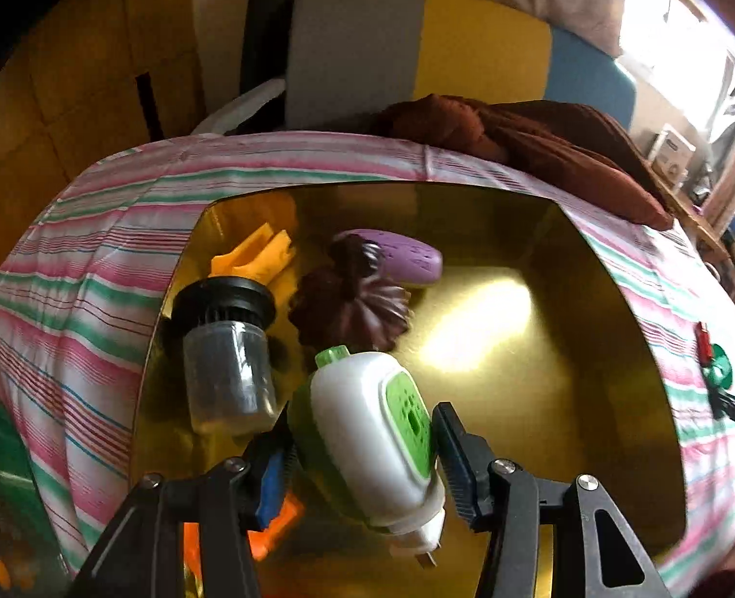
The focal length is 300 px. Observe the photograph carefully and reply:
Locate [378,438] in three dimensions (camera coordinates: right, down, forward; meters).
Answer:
(0.003, 0.040, 0.079)

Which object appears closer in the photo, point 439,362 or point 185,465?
point 185,465

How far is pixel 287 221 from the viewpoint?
20.8cm

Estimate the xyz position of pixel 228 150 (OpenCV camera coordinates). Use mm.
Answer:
(-189, -209, 341)

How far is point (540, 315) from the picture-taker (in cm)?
20.0

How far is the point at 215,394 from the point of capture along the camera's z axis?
4.28 inches

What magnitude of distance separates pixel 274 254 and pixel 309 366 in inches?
3.06

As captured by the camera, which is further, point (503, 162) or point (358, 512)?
point (503, 162)

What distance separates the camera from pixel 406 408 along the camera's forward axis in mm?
93

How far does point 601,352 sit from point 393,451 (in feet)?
0.608

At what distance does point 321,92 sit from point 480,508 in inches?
37.72

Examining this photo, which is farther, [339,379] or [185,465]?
[185,465]

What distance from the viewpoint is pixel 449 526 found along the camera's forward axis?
0.377 ft

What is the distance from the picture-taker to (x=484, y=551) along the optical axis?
105mm

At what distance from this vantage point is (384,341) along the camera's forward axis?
0.468 feet

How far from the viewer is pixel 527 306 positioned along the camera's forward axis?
0.204 meters

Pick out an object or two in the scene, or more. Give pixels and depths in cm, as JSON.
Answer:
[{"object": "white-green plug", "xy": [370, 426], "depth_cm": 8.1}, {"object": "gold box", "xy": [613, 329], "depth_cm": 15.5}]

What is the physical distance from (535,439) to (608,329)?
0.096 meters
